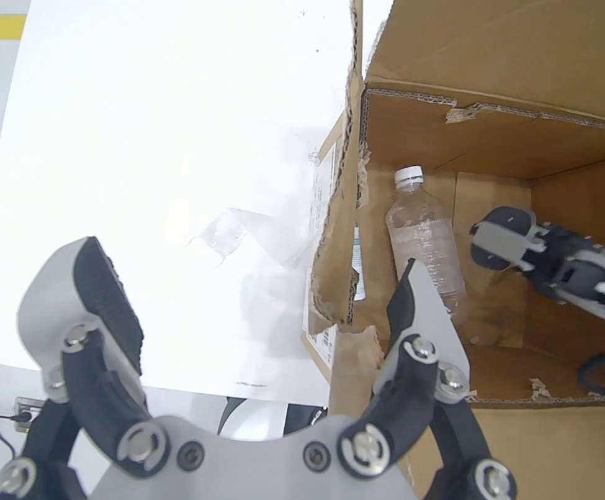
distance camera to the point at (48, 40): 320 millimetres
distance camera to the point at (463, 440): 81 millimetres
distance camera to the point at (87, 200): 330 millimetres
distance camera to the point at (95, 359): 68 millimetres
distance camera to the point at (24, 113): 315 millimetres
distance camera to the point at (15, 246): 313 millimetres
